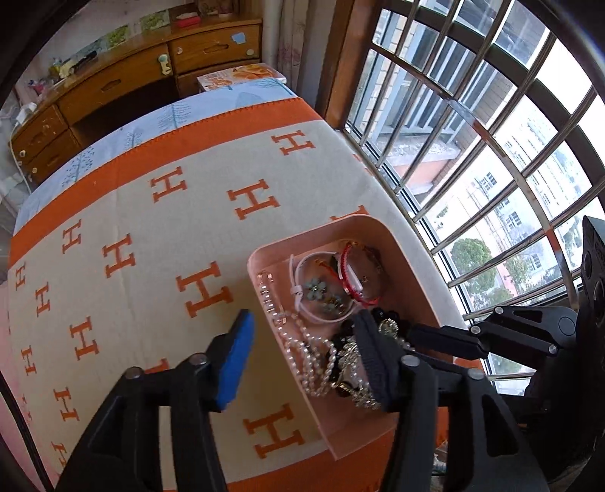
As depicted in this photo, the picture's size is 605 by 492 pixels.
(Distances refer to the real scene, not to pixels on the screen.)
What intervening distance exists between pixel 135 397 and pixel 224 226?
20.1cm

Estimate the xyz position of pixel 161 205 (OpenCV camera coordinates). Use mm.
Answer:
(-166, -61, 237)

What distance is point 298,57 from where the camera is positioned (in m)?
0.668

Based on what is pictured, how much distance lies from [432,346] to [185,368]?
0.475 ft

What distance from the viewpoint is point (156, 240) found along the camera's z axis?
220 mm

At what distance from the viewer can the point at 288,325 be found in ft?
0.656

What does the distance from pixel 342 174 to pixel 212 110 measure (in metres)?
0.248

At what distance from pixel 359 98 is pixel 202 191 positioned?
753 mm

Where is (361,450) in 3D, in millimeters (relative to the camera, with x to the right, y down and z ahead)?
(59, 188, 162)

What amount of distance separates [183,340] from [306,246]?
0.478ft

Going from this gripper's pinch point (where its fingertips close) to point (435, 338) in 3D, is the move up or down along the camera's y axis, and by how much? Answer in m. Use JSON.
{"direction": "down", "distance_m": 0.018}

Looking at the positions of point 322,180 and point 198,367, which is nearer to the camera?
point 198,367

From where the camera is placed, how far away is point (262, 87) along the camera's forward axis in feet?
1.163

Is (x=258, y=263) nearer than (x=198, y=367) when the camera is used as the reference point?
No

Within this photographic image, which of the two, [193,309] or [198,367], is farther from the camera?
[193,309]

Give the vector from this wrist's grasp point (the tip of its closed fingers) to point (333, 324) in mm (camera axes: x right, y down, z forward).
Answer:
(30, 27, 73)

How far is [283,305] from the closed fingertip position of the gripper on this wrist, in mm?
78

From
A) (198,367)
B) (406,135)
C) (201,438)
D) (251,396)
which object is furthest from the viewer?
(406,135)

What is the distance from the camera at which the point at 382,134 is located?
1.147m

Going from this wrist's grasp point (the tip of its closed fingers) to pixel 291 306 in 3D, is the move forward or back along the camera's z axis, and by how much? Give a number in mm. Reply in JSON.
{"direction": "forward", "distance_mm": 75}

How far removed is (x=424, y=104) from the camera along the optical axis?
1.031m

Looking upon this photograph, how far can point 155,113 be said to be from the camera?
1.018 ft

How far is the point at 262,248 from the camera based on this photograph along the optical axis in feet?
0.595

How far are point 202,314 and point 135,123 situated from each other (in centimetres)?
38.3

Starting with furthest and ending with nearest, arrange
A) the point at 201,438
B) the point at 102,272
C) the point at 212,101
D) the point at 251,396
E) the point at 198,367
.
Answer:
the point at 212,101 → the point at 102,272 → the point at 251,396 → the point at 198,367 → the point at 201,438

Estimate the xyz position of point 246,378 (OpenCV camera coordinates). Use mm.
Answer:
(-49, 108, 182)

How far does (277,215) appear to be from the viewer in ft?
0.809
